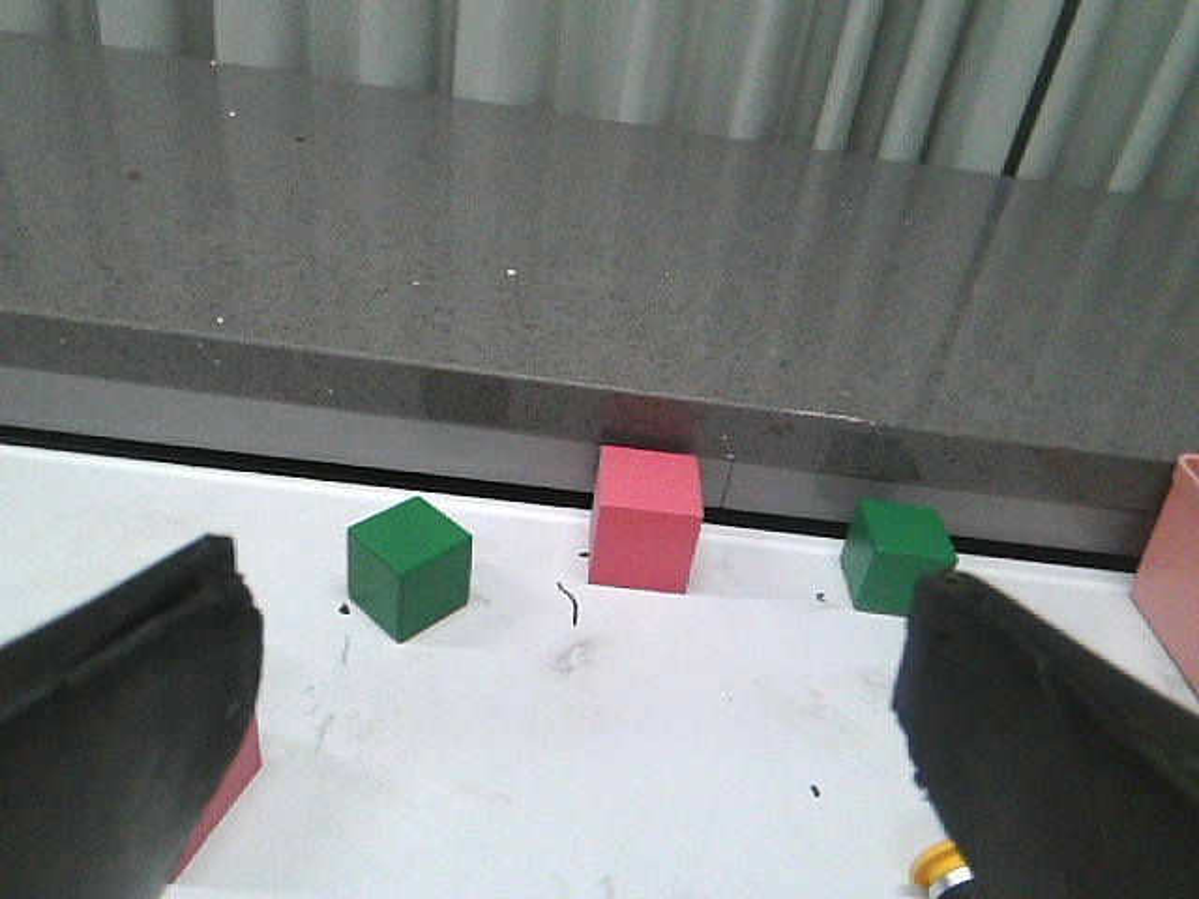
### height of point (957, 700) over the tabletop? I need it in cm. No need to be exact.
30 centimetres

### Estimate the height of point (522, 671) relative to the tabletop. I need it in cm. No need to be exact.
0 centimetres

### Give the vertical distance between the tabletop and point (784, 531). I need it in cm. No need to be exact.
0 centimetres

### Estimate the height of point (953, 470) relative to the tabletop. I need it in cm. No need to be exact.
6 centimetres

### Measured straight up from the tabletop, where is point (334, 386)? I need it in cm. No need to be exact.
7 centimetres

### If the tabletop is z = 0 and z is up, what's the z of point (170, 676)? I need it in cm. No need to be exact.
31 centimetres

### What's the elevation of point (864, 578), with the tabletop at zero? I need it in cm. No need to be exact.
2 centimetres

